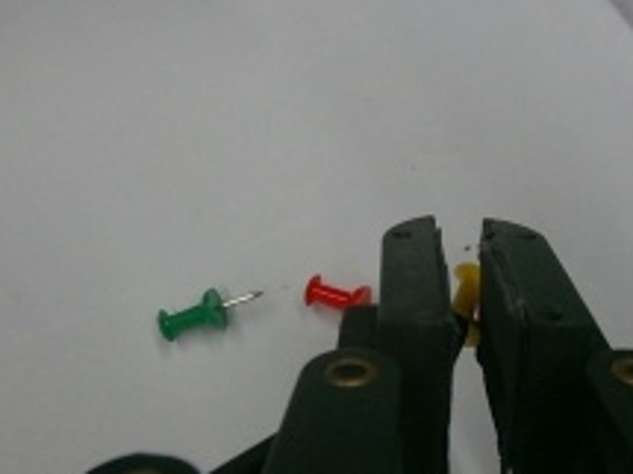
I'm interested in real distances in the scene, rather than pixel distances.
### Straight-line distance, pixel (531, 86) to pixel (437, 66)? Round it.
~1in

### Estimate depth: pixel (625, 27). Round it.
~6in

### Work out how far pixel (434, 92) is from pixel (83, 139). Round it.
~4in

### How far into the scene is pixel (434, 92), counting from the camera? Round it.
~6in

### How much distance separates the camera from pixel (531, 86)? Round it.
~6in

